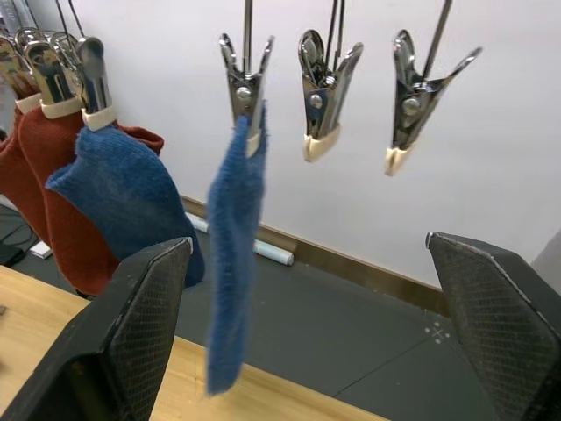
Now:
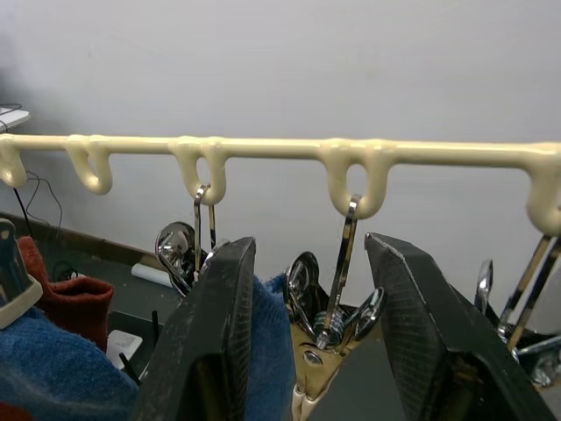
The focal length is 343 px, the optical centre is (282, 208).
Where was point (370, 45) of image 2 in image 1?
out of view
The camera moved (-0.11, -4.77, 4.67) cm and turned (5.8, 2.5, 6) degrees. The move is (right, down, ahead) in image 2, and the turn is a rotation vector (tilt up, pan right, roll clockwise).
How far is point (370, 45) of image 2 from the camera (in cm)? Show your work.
Match in image 1: out of view, so can't triangulate
Depth by eye ≈ 71.6 cm
